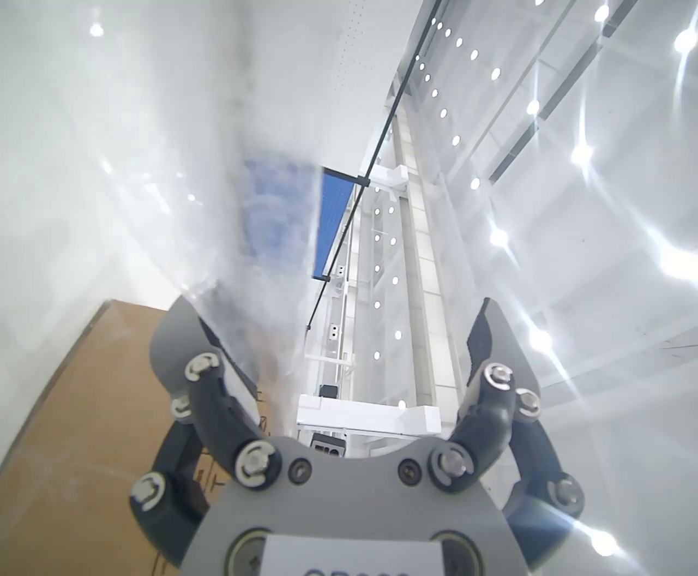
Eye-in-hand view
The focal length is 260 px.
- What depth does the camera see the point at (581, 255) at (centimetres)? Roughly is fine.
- ~412 centimetres
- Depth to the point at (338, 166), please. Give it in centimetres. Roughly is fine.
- ~219 centimetres
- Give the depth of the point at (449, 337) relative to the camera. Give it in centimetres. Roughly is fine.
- ~626 centimetres
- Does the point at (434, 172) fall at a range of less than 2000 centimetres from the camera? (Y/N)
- Y
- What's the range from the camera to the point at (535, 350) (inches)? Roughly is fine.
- ~180 inches
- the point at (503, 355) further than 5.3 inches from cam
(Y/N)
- N
